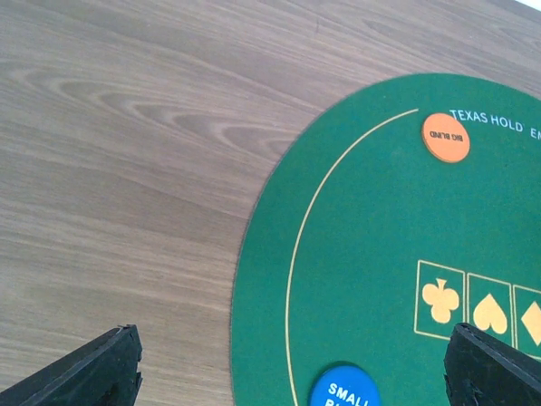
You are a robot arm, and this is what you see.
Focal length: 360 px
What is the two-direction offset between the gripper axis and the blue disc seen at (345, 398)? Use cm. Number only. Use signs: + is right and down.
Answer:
3.6, 12.7
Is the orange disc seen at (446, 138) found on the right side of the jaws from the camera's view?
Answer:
yep
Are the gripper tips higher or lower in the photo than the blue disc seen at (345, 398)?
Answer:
higher
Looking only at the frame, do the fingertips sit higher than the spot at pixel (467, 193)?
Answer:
nope
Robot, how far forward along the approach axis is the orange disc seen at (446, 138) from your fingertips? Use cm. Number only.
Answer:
25.1
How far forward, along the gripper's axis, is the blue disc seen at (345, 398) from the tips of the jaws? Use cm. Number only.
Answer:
8.4
